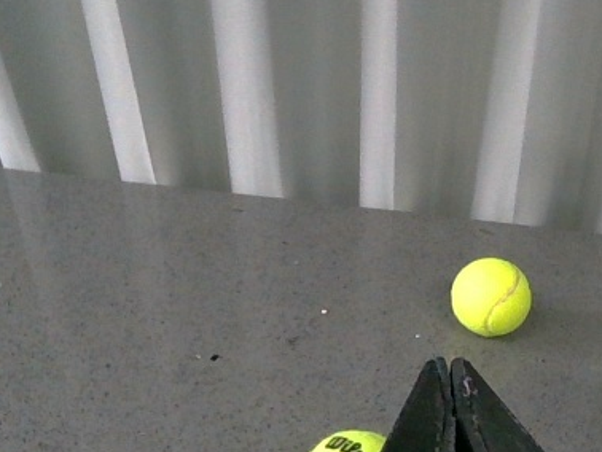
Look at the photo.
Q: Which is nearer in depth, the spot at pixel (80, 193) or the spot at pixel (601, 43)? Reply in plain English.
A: The spot at pixel (601, 43), it seems.
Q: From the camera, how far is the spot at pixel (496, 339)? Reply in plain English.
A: About 0.521 meters from the camera.
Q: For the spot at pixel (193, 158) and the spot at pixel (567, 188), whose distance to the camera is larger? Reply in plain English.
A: Looks like the spot at pixel (193, 158).
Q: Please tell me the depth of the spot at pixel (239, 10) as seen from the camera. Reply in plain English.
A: Roughly 0.656 meters.
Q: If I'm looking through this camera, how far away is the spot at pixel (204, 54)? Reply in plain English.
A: 0.705 meters from the camera.
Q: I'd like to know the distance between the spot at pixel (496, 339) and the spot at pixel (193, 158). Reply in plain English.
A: The distance is about 0.428 meters.
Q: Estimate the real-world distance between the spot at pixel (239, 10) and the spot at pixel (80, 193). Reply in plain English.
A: 0.287 meters or so.
